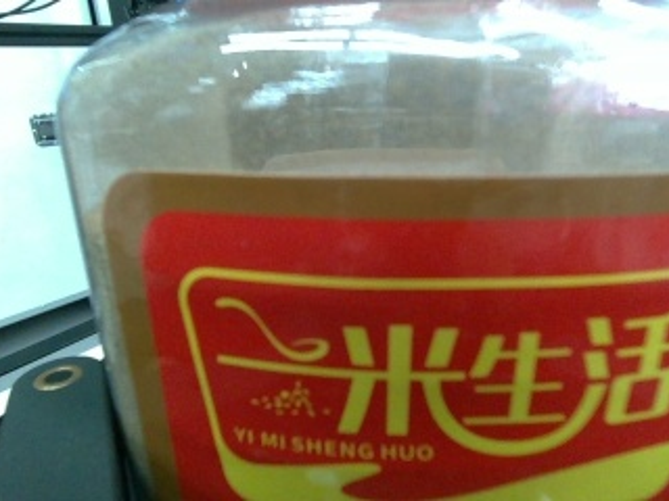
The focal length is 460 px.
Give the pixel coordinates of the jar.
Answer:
(431, 314)

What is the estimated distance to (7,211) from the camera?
1.515 metres

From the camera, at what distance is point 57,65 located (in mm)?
1505

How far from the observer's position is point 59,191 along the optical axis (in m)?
1.601

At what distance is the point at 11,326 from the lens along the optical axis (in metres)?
1.611

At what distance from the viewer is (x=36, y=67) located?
1.467 meters
